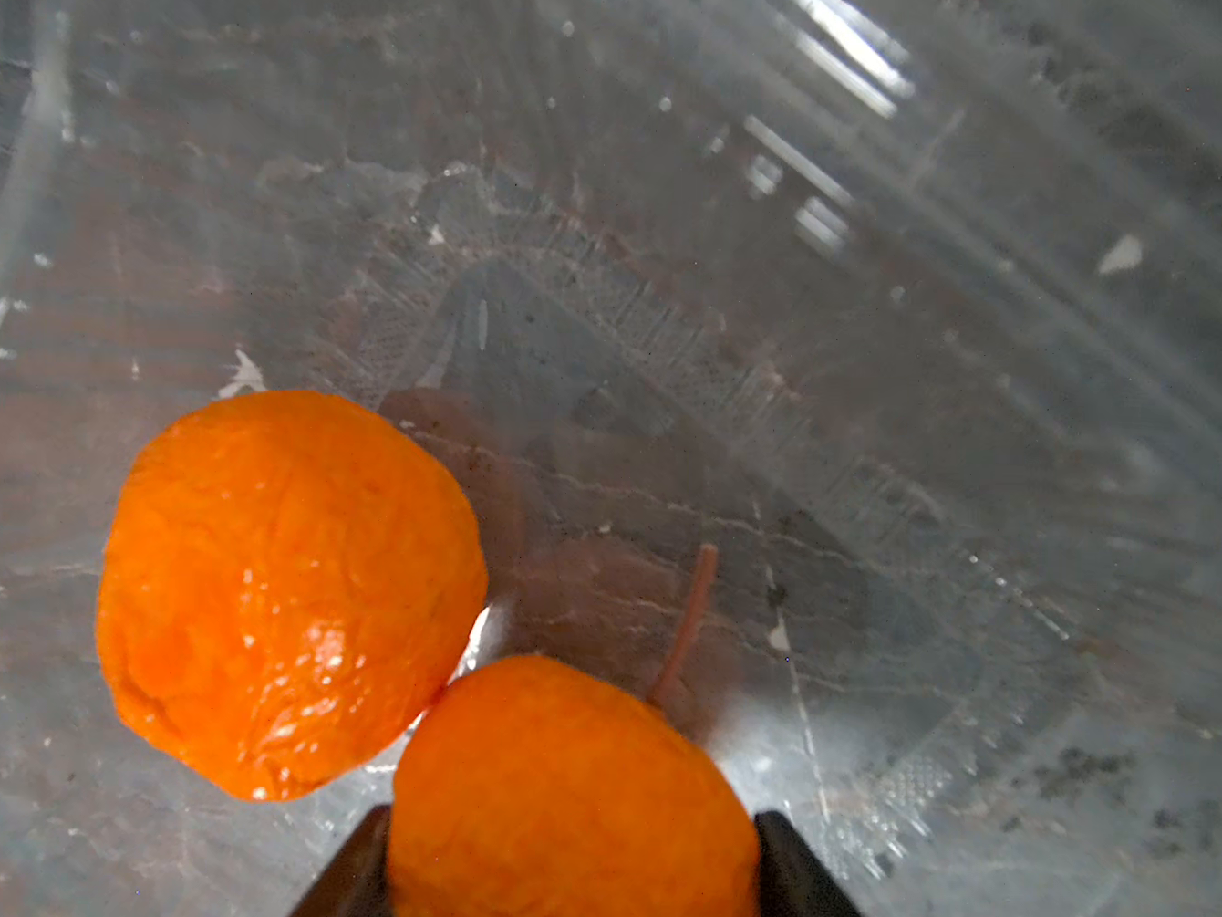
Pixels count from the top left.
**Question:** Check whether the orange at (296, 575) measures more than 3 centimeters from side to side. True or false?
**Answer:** True

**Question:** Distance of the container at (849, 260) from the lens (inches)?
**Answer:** Approx. 3.9 inches

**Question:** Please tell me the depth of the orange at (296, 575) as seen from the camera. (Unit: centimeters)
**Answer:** Approx. 7.9 centimeters

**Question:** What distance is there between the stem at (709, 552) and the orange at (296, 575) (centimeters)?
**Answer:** Approx. 6.7 centimeters

